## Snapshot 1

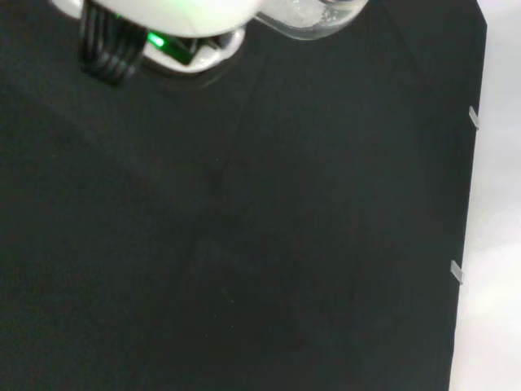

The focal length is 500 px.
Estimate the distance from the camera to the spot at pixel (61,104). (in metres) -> About 0.304 m.
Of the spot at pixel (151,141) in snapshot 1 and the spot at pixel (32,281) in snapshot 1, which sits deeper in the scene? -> The spot at pixel (151,141) in snapshot 1.
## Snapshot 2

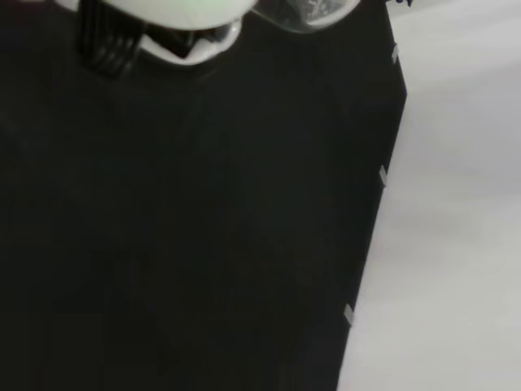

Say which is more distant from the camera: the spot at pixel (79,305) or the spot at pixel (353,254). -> The spot at pixel (353,254).
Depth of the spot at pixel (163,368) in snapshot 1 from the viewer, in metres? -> About 0.344 m.
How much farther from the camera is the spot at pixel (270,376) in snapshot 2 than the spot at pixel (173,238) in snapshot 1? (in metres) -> 0.238 m.
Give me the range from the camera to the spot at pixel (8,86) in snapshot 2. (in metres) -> About 0.308 m.
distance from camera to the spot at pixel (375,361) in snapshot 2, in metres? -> About 0.779 m.
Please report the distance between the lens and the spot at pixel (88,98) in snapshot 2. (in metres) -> About 0.360 m.
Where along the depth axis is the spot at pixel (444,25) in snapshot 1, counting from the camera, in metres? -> About 0.818 m.
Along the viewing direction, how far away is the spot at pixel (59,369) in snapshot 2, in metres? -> About 0.344 m.
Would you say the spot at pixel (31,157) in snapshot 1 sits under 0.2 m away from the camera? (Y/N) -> N.
